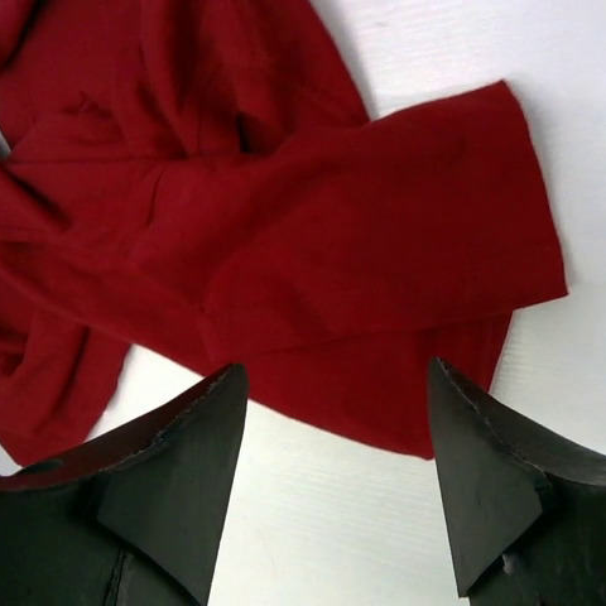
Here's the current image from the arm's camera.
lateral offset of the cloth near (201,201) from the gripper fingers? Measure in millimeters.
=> 63 to the left
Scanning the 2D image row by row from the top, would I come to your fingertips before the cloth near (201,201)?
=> no
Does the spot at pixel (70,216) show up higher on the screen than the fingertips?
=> yes
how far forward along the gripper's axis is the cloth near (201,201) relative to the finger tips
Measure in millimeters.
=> 99
